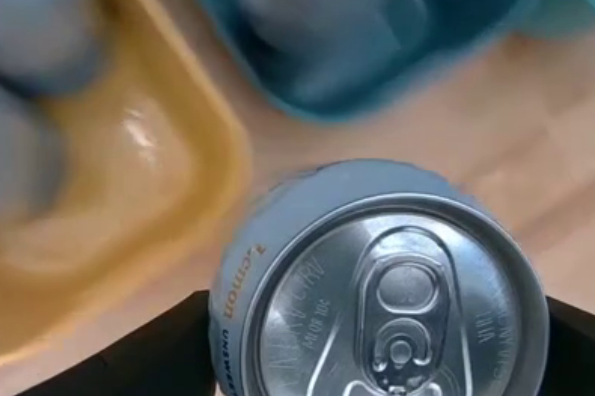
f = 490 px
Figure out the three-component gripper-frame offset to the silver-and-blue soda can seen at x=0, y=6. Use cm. That's 10.3 centimetres to the left, 6.8 centimetres up and 5.7 centimetres forward.
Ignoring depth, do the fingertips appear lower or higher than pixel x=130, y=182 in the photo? In the photo, the fingertips appear lower than pixel x=130, y=182.
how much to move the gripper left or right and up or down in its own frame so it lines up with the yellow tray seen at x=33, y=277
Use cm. In the gripper's frame, pointing the fingers straight at the yellow tray seen at x=33, y=277 calls for a shift of 15.7 centimetres to the left and 5.3 centimetres down.
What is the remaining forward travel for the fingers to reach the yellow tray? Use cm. It's 12.8 centimetres.
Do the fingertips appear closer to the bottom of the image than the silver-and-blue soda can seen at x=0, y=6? Yes.
